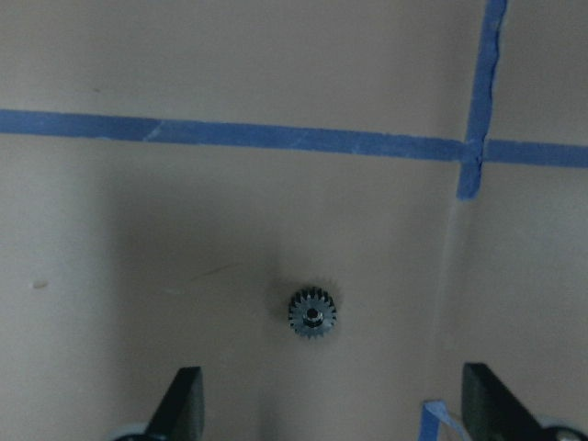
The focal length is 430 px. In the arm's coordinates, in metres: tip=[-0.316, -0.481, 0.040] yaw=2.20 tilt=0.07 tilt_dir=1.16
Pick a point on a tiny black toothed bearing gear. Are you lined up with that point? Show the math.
Tiny black toothed bearing gear: at (310, 310)
Where the gripper would land: (320, 330)
Error right in the picture ~ -0.005 m
Error up in the picture ~ 0.012 m
Picture right, in the arm's axes = (cos(yaw), sin(yaw)) = (cos(2.20), sin(2.20)) = (-0.589, 0.808)
Picture up, in the arm's axes = (-sin(yaw), cos(yaw)) = (-0.808, -0.589)
Move = error right * picture right + error up * picture up = -0.005 * (-0.589, 0.808) + 0.012 * (-0.808, -0.589) = (-0.007, -0.011) m
Target = tip + move = (-0.316, -0.481) + (-0.007, -0.011) = (-0.323, -0.492) m
Distance to move = sqrt((-0.007)**2 + (-0.011)**2) = 0.013 m
Lined up (within 0.02 m)? 0.013 < 0.02, so yes
